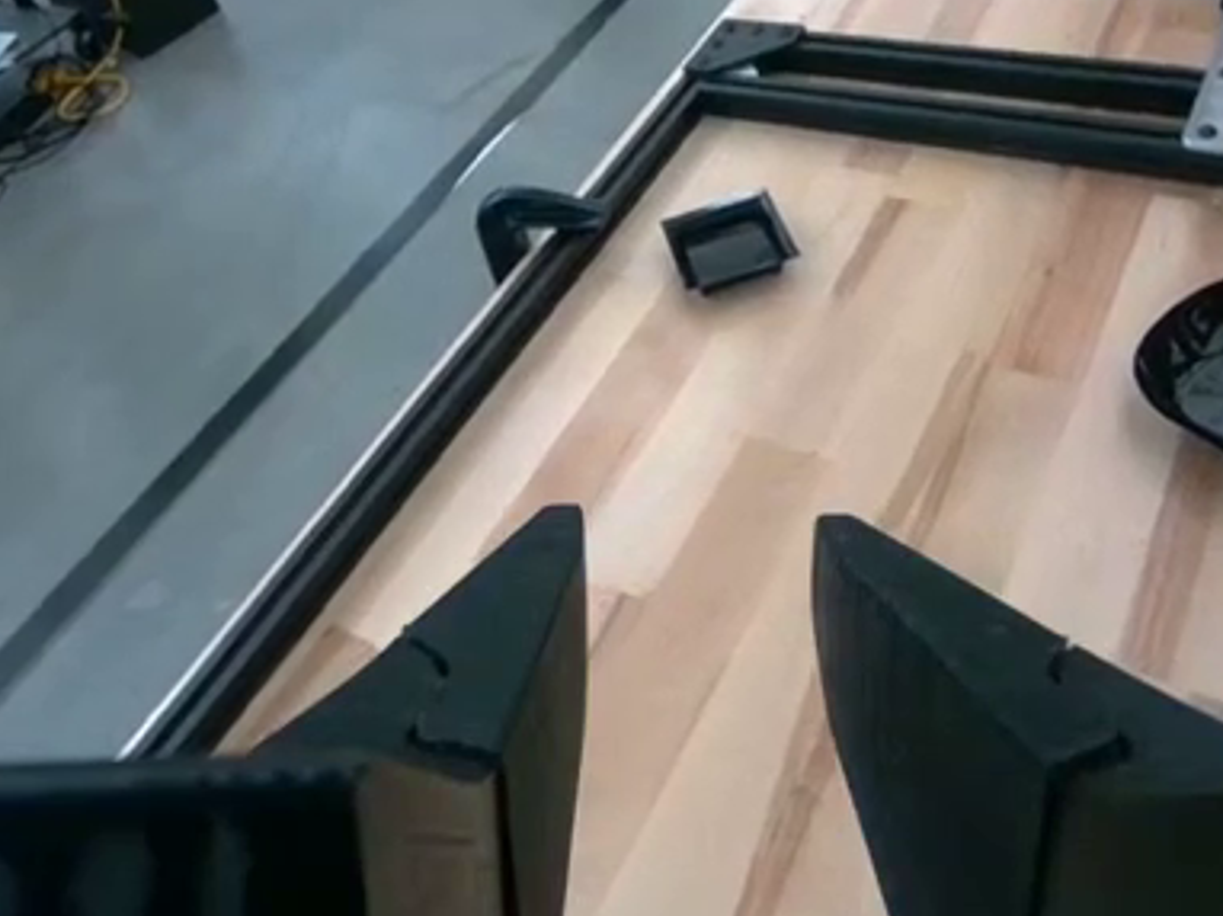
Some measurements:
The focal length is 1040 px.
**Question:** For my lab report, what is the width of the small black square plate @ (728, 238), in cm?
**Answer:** approx. 6.1 centimetres

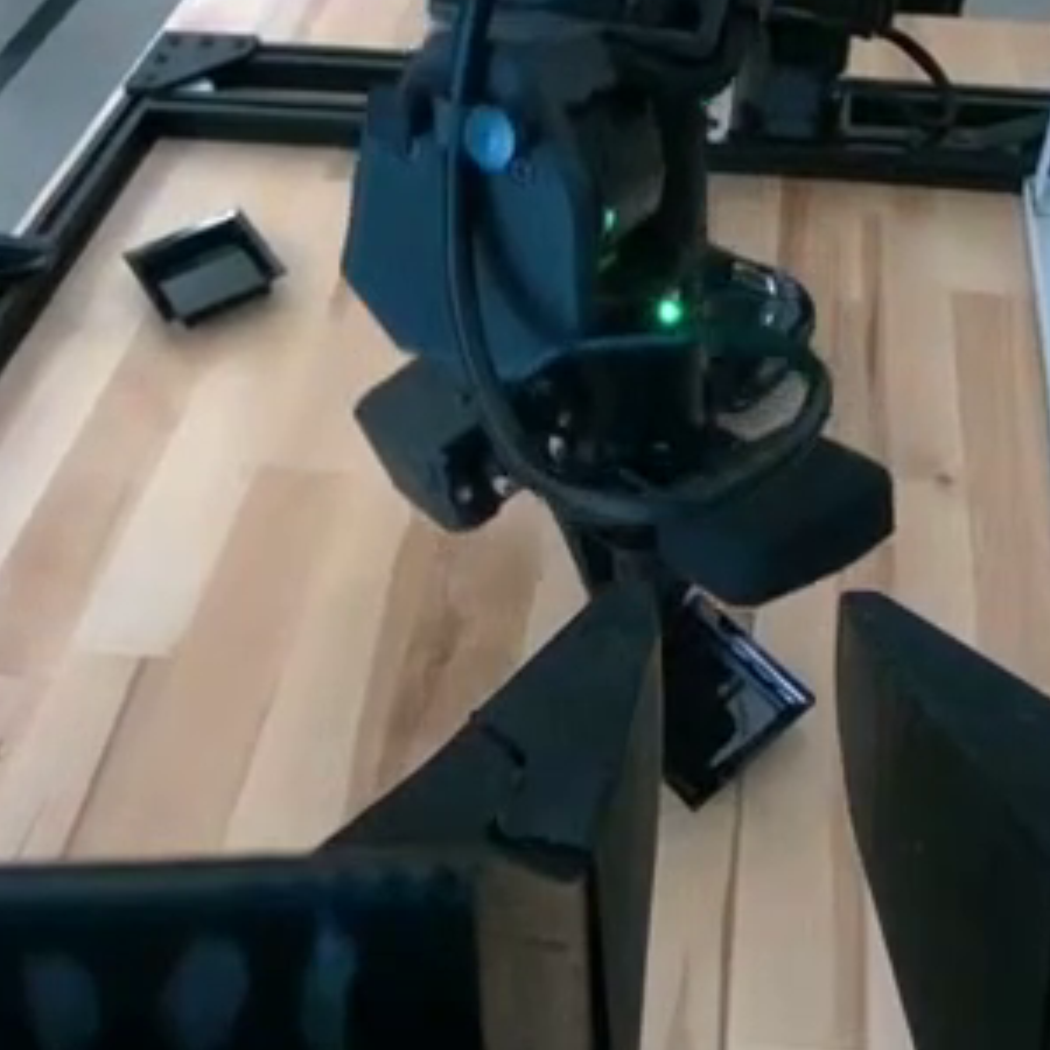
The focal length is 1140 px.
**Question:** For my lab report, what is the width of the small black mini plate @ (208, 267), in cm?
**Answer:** approx. 6.0 centimetres

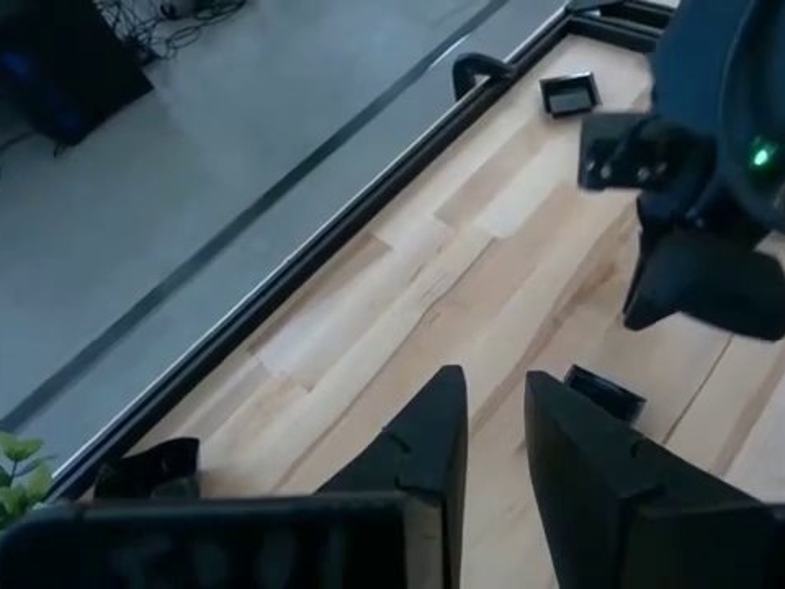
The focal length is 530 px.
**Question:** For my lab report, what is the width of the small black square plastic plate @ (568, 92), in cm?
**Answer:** approx. 6.1 centimetres

